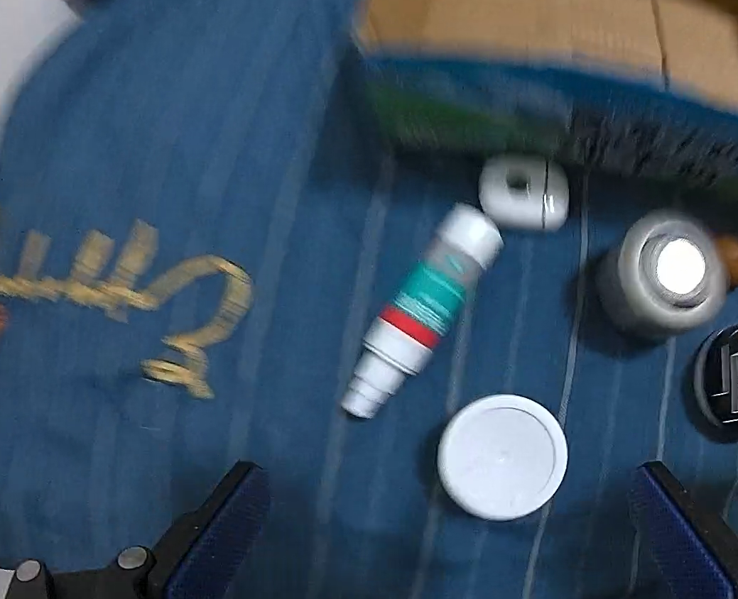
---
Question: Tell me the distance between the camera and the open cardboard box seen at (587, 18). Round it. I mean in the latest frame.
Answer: Approx. 27 cm

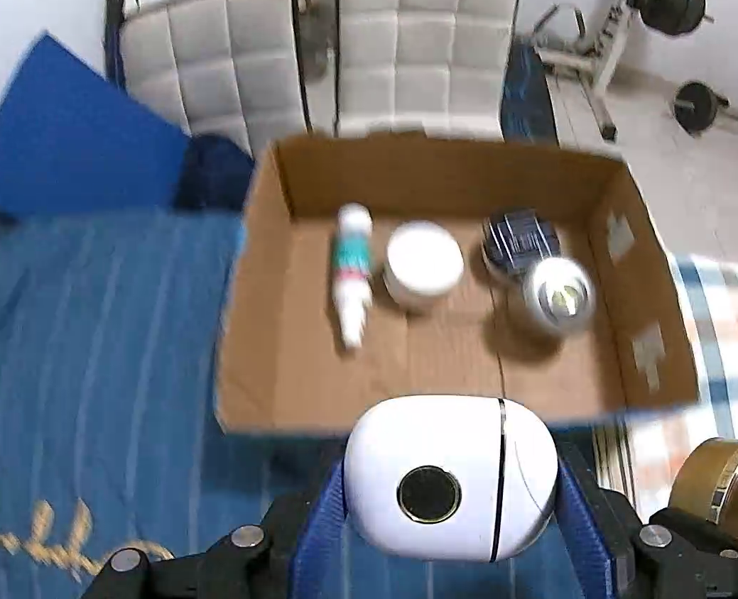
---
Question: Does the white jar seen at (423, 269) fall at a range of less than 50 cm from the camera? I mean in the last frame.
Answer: Yes

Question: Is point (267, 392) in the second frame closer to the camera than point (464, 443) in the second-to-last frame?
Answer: No

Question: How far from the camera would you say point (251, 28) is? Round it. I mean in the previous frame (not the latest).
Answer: Approx. 32 cm

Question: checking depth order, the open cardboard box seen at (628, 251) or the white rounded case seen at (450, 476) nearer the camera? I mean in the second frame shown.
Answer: The white rounded case

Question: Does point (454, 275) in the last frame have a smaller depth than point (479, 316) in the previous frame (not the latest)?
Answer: No

